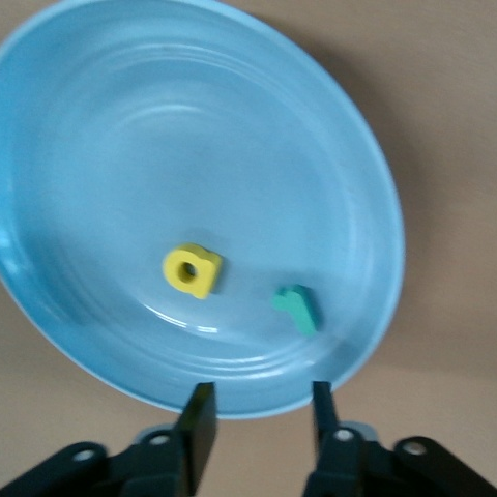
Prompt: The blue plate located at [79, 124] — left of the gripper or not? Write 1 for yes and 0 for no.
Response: 1

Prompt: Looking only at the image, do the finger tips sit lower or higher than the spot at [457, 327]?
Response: lower

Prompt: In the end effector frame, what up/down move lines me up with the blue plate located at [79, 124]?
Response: 11.7 centimeters up

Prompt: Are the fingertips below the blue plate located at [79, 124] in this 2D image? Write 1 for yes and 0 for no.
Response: 1

